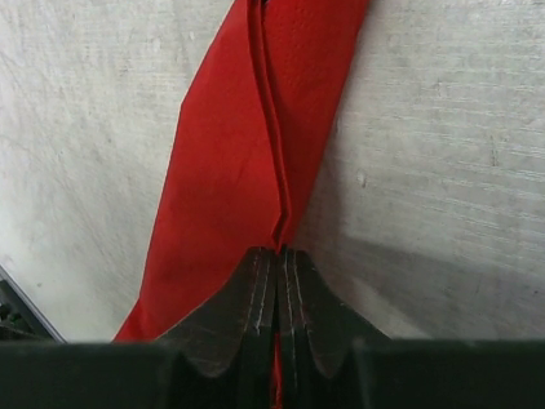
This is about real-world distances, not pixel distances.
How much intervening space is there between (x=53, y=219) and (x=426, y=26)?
13.27 inches

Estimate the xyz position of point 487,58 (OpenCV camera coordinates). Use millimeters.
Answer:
(45, -31, 105)

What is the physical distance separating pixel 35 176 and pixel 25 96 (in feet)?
0.207

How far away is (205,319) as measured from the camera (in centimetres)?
9.0

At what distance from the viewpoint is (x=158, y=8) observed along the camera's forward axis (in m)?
0.196

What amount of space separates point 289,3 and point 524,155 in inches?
2.51

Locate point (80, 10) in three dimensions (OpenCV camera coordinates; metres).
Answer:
(-0.095, -0.096, 0.249)

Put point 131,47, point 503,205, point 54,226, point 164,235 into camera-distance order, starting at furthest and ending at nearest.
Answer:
1. point 54,226
2. point 131,47
3. point 164,235
4. point 503,205

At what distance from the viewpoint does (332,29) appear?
0.122m

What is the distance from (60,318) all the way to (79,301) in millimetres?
77

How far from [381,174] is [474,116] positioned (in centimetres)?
3.1

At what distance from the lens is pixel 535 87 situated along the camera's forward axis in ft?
0.328

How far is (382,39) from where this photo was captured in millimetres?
123

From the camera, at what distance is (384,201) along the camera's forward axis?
5.43 inches

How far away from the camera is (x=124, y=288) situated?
0.306 metres

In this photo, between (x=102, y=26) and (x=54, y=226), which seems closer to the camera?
(x=102, y=26)

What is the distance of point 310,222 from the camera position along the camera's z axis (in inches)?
6.40

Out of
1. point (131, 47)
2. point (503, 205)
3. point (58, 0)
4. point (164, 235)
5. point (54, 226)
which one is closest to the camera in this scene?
point (503, 205)

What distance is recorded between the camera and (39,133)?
352 millimetres

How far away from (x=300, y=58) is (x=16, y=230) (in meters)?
0.446

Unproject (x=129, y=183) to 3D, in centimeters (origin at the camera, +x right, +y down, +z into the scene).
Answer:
(-7.3, -1.1, 26.0)

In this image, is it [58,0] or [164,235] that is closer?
[164,235]
